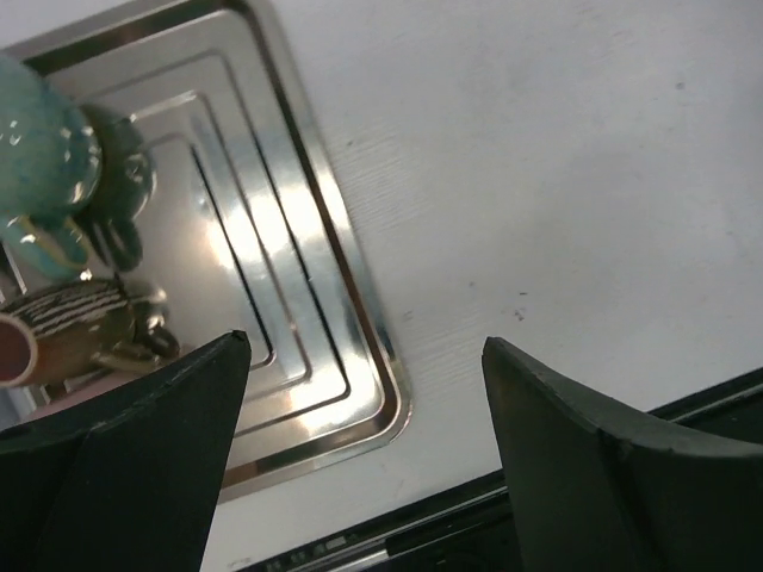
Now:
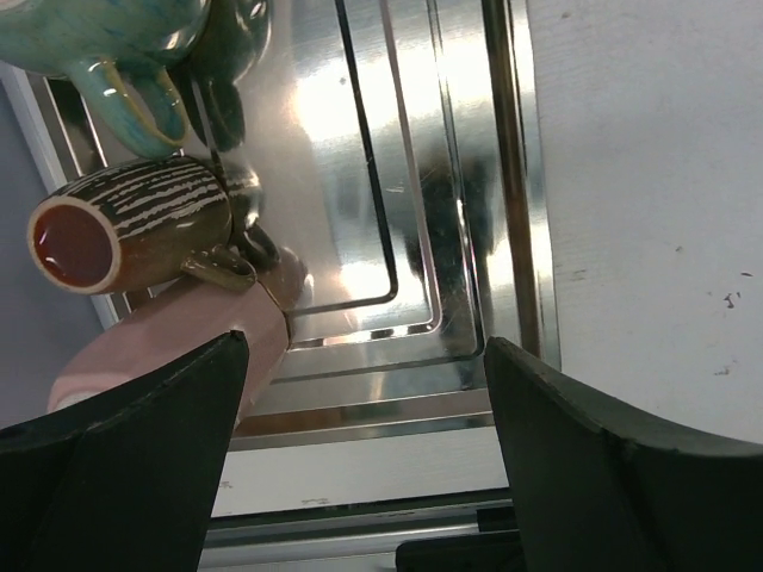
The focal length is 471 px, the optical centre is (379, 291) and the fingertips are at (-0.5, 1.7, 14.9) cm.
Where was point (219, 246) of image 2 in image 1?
[124, 341]
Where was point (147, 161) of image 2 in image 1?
[58, 284]
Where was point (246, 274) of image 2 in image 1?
[149, 360]
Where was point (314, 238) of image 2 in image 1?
[206, 328]
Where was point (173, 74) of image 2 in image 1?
[78, 220]
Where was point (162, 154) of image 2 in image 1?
[70, 277]
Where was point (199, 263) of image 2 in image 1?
[107, 357]
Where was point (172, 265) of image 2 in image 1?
[83, 358]
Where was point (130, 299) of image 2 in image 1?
[48, 391]
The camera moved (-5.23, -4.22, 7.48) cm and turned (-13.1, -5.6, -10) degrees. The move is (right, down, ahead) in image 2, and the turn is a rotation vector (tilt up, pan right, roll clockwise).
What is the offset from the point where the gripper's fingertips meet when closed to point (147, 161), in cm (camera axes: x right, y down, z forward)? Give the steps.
In image 1: (58, 284)
Lens distortion: small
Without the rotation = (58, 284) rotated by (13.1, 5.6, 10) degrees = (125, 126)
Parallax in y = 126 − 161 = -35 px
Pixels from centre = 126 − 291 = -165 px
Depth = (focal length × move down − pixels from centre × move ahead) ÷ parallax = (471 × (-4.22) − (-165) × 7.48) ÷ (-35) = (-1987.62 − (-1234.2)) ÷ (-35) = -753.42 ÷ (-35) = 21.5 cm
Right of the camera ≈ -10.7 cm
Down from the camera ≈ -6.0 cm
From the fingertips = (right, down, depth) − fingertips = (-10.7, -6.0, 21.5) − (-0.5, 1.7, 14.9) = (-10.2, -7.7, 6.6) cm
Would closing now pinch that exact spot? no
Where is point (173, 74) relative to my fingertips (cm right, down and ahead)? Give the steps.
In image 1: (78, 220)
Lens distortion: small, but the shift is too small to rely on once the turn is undone
Depth ≈ 24.9 cm
Right of the camera ≈ -11.0 cm
Down from the camera ≈ -11.6 cm
From the fingertips = (right, down, depth) − fingertips = (-11.0, -11.6, 24.9) − (-0.5, 1.7, 14.9) = (-10.5, -13.3, 10.0) cm
Would closing now pinch that exact spot? no
